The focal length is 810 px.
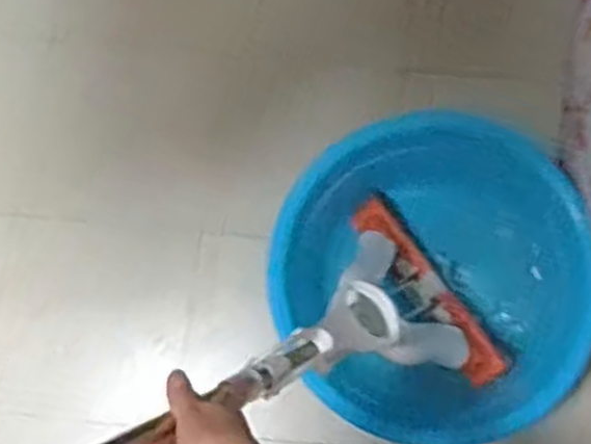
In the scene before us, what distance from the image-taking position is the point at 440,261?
119.2 centimetres

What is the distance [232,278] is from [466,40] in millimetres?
520

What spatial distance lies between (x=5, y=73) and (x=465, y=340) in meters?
0.808

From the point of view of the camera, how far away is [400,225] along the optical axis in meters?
1.204

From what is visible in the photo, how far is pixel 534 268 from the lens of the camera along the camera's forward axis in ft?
3.681

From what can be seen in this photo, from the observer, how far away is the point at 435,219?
3.948 ft

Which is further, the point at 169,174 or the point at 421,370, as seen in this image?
the point at 169,174

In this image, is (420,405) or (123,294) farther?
(123,294)

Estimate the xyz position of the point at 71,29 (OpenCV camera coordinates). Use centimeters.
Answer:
(-35.6, -30.6, 129.6)

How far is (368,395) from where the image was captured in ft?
3.437

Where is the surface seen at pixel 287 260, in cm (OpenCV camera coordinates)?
(-1.0, 5.0, 109.0)

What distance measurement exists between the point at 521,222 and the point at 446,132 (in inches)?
6.66

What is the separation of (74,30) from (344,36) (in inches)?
16.94

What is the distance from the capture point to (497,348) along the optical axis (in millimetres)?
1148

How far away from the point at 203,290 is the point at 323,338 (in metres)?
0.436

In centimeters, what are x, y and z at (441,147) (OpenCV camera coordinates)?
(21.6, -11.1, 118.6)

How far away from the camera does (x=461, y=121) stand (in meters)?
1.168

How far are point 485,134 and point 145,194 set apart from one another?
20.35 inches

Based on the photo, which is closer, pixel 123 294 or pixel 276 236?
pixel 276 236

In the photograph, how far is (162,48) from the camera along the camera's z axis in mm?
1291

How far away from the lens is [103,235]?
1246mm
